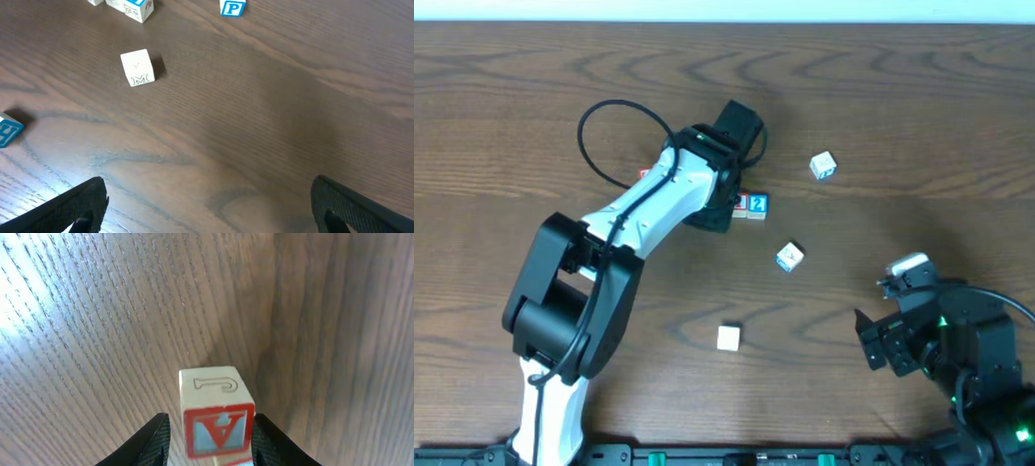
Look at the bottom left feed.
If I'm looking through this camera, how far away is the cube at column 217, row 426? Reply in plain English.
The distance between the camera and the cube at column 217, row 426 comes out to 8.8 centimeters.
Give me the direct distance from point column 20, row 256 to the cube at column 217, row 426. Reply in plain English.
The real-world distance between point column 20, row 256 and the cube at column 217, row 426 is approximately 9.9 centimeters.
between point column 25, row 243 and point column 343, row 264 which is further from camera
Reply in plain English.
In this photo, of point column 25, row 243 and point column 343, row 264, the more distant one is point column 343, row 264.
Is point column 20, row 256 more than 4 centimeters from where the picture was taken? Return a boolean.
true
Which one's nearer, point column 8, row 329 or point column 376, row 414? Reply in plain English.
Between point column 8, row 329 and point column 376, row 414, the one that comes first in depth is point column 8, row 329.
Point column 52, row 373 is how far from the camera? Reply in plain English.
Looking through the camera, point column 52, row 373 is about 9.8 centimeters away.
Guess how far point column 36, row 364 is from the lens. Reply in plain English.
The estimated depth of point column 36, row 364 from the camera is 9.5 centimeters.
